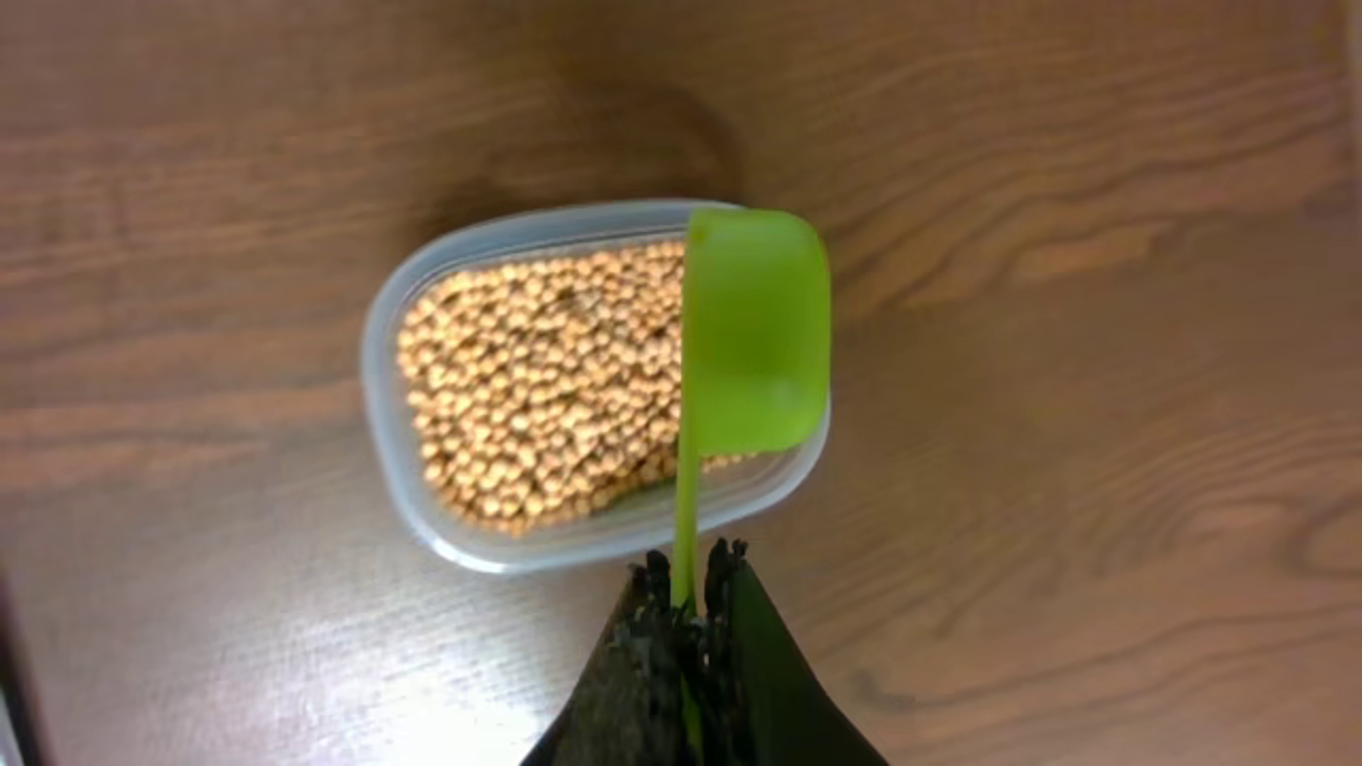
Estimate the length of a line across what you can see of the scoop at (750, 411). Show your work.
Physical size ≈ 2.2 cm
Opposite edges: (682, 409), (823, 414)
Size in the image = sqrt((823 - 682)^2 + (414 - 409)^2) = 141 px
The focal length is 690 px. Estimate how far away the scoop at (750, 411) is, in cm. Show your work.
Depth = focal length * physical size / size in the image = 690 * 2.2 / 141 = 10.8 cm
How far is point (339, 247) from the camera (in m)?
0.28
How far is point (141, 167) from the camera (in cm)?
25.9
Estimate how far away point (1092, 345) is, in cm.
38.8
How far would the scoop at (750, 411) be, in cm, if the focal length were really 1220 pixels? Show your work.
Depth = focal length * physical size / size in the image = 1220 * 2.2 / 141 = 19.0 cm
